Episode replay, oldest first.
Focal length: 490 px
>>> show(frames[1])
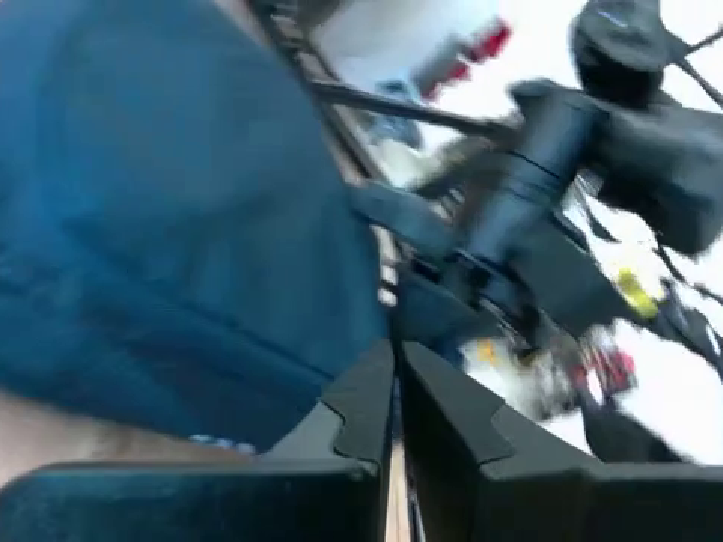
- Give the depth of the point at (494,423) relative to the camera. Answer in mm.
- 67 mm.
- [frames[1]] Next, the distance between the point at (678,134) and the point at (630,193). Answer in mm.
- 35 mm.
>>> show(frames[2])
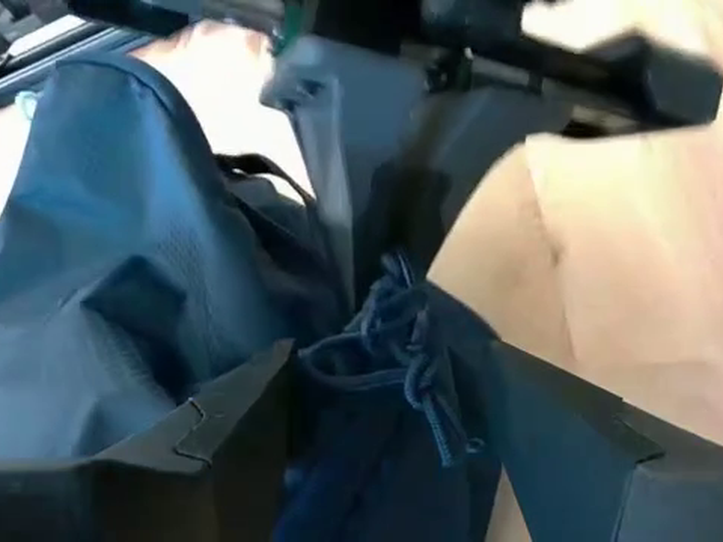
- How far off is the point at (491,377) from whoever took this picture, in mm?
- 98 mm.
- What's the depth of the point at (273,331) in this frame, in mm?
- 140 mm.
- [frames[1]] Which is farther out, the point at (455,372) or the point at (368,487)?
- The point at (455,372).
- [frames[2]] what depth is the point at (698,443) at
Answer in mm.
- 63 mm.
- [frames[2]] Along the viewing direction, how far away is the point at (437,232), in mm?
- 142 mm.
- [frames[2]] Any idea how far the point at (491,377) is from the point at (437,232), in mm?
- 55 mm.
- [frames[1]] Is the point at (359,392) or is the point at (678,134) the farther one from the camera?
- The point at (678,134).
